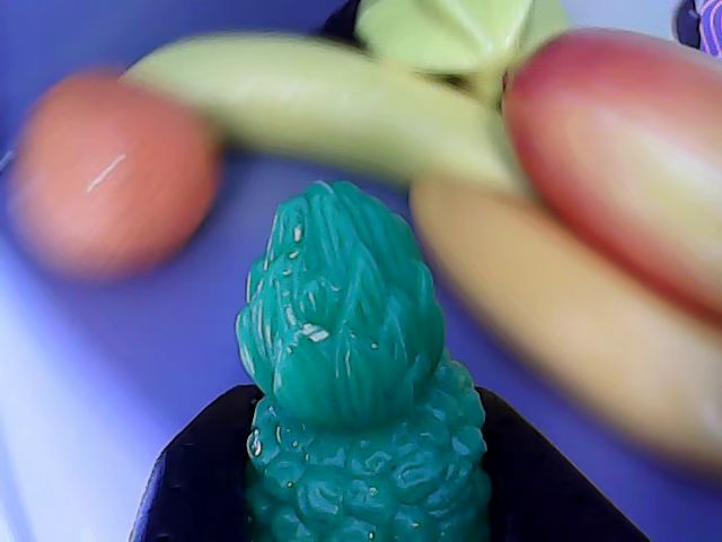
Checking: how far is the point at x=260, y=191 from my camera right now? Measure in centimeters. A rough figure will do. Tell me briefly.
The distance between the lens and the point at x=260, y=191 is 23 cm.

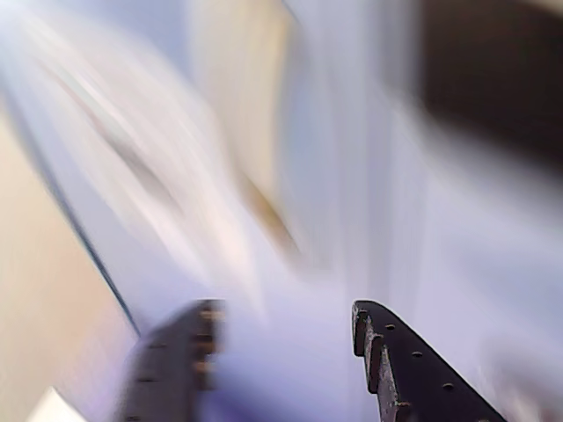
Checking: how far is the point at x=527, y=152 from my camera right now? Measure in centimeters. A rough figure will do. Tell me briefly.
The distance between the lens and the point at x=527, y=152 is 25 cm.

